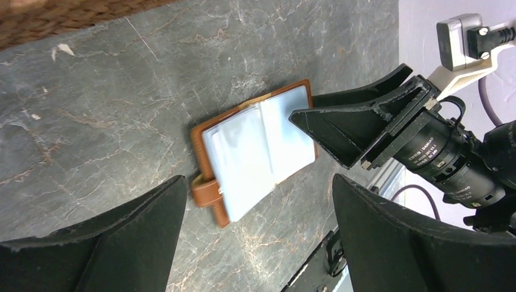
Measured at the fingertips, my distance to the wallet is 105mm.
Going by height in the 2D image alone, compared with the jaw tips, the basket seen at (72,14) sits higher.
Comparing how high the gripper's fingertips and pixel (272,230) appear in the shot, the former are higher.
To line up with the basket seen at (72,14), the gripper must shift left.
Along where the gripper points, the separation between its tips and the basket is 35mm.
